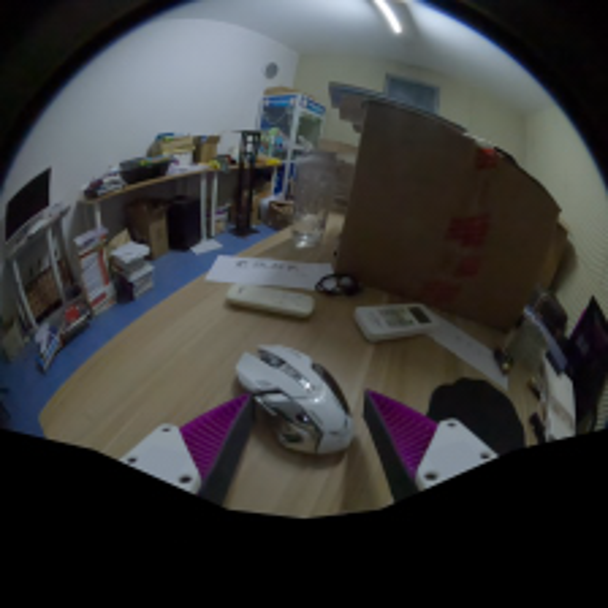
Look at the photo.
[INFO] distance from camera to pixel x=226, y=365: 0.235 m.
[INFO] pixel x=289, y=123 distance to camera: 2.491 m.
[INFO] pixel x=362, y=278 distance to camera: 0.404 m.
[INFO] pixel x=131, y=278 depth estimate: 1.264 m.
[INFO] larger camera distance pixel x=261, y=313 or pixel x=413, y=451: Pixel x=261, y=313.
